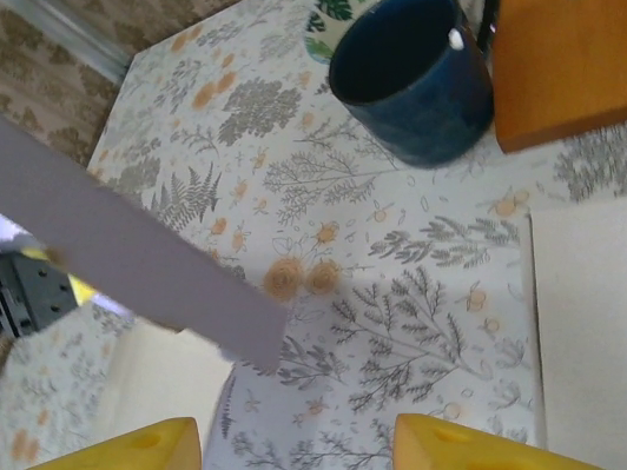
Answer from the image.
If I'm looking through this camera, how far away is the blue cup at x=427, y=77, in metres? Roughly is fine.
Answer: 0.25 metres
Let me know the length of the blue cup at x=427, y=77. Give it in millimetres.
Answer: 113 millimetres
